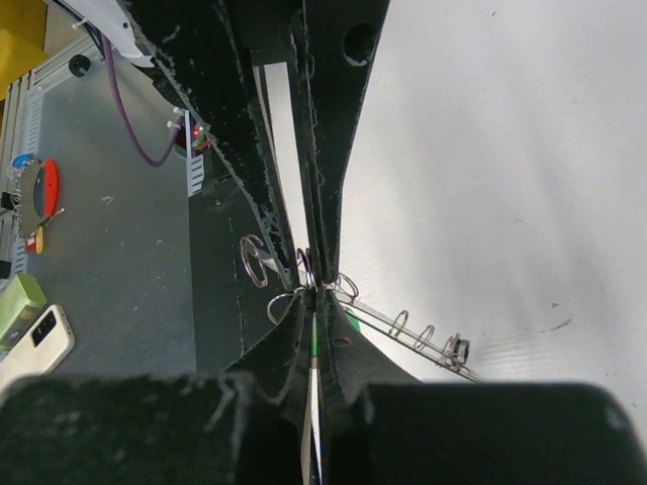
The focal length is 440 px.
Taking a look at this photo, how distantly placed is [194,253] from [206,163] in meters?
0.123

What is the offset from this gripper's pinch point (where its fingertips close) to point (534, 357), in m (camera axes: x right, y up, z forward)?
(0.173, -0.073, 0.201)

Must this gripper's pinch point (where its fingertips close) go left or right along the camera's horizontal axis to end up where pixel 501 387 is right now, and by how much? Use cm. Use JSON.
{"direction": "right", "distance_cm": 1.7}

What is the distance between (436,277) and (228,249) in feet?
0.807

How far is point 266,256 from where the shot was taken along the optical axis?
490 mm

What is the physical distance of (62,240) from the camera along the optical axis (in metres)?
0.669

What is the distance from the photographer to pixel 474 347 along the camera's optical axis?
14.63 inches

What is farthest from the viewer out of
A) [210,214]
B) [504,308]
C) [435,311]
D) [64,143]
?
[64,143]

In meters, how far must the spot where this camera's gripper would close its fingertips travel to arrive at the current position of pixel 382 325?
0.275

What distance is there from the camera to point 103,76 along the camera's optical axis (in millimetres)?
749

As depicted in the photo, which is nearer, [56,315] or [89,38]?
[56,315]

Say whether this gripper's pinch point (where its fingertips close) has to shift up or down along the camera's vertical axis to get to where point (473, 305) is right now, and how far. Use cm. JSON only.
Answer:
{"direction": "down", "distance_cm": 3.6}

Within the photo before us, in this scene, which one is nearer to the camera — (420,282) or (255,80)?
(255,80)

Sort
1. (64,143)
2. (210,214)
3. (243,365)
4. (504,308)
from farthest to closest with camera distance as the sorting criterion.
(64,143) → (210,214) → (504,308) → (243,365)

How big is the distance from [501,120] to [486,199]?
0.264ft

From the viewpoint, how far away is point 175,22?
0.287 ft

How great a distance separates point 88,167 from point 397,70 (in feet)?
1.670

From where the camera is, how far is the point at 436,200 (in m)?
0.423

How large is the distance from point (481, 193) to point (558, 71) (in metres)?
0.135

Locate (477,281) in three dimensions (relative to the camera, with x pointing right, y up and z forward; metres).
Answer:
(0.136, -0.034, 0.386)

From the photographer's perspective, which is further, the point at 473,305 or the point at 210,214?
the point at 210,214

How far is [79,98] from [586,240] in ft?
2.639

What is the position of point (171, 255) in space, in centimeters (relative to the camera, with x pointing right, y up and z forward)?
(-19.5, -1.6, 55.7)

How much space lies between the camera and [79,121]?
0.742 m

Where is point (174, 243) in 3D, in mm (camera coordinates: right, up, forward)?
(-193, -1, 561)

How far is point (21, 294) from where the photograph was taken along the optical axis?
627 millimetres

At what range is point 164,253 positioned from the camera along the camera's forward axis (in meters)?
0.564
